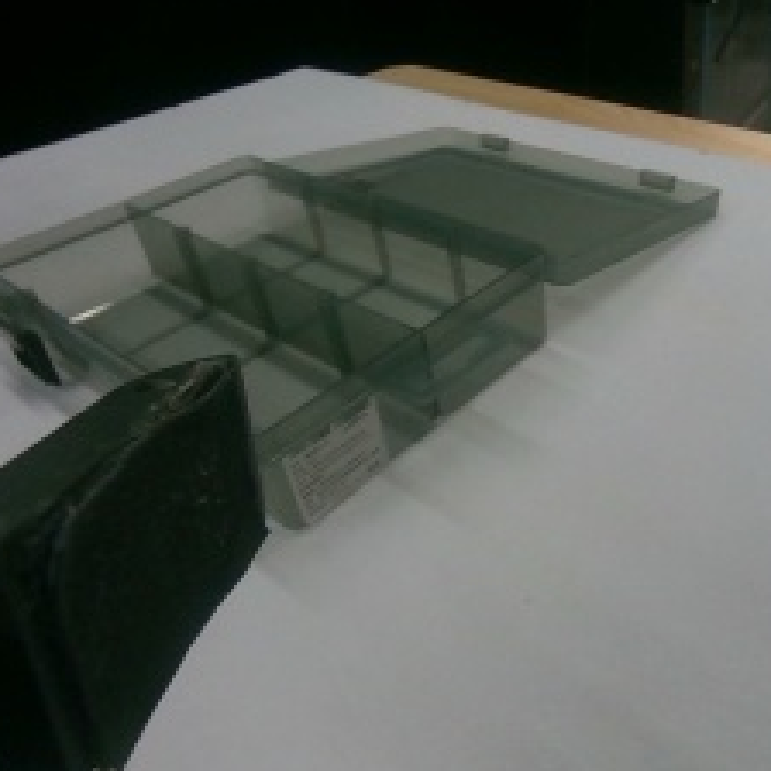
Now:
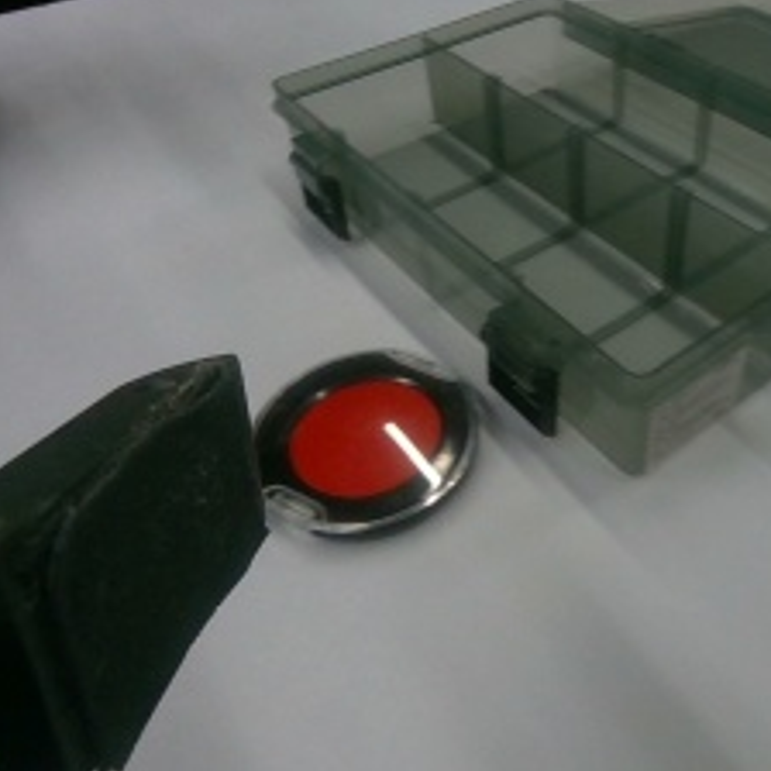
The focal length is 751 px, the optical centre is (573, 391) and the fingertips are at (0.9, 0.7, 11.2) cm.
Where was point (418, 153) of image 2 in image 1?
[138, 303]
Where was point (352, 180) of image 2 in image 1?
[49, 331]
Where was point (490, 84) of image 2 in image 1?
[182, 235]
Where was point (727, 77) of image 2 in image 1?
[384, 201]
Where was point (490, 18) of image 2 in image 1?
[192, 183]
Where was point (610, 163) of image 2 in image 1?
[280, 285]
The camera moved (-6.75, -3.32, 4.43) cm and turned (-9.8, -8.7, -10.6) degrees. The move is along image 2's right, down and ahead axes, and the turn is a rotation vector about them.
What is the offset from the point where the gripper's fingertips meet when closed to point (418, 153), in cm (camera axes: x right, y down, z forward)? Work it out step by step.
Match in image 1: (138, 303)
Lens distortion: small
Corrected for the turn = (138, 303) rotated by (9.8, 8.7, 10.6) degrees = (298, 113)
Disparity in x = 298 - 418 = -120 px
Pixels from centre = 298 - 573 = -275 px
Depth = (focal length * move right - pixels from centre * move ahead) / disparity = (751 * (-6.75) - (-275) * 4.43) / (-120) = (-5069.25 - (-1218.25)) / (-120) = -3851 / (-120) = 32.1 cm
Right of the camera = (x - centre x) * depth / focal length = (418 - 573) * 32.1 / 751 = -6.6 cm
Down from the camera = (y - centre y) * depth / focal length = (153 - 391) * 32.1 / 751 = -10.2 cm
From the fingertips = (right, down, depth) - fingertips = (-6.6, -10.2, 32.1) - (0.9, 0.7, 11.2) = (-7.5, -10.9, 20.9) cm
Would the fingertips close on that exact spot? no
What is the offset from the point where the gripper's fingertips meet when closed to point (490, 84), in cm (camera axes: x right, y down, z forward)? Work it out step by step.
Match in image 1: (182, 235)
Lens distortion: small
Corrected for the turn = (182, 235) rotated by (9.8, 8.7, 10.6) degrees = (345, 49)
Disparity in x = 345 - 490 = -145 px
Pixels from centre = 345 - 573 = -228 px
Depth = (focal length * move right - pixels from centre * move ahead) / disparity = (751 * (-6.75) - (-228) * 4.43) / (-145) = (-5069.25 - (-1010.04)) / (-145) = -4059.21 / (-145) = 28.0 cm
Right of the camera = (x - centre x) * depth / focal length = (490 - 573) * 28.0 / 751 = -3.1 cm
Down from the camera = (y - centre y) * depth / focal length = (84 - 391) * 28.0 / 751 = -11.4 cm
From the fingertips = (right, down, depth) - fingertips = (-3.1, -11.4, 28.0) - (0.9, 0.7, 11.2) = (-4.0, -12.1, 16.8) cm
Would the fingertips close on that exact spot? no
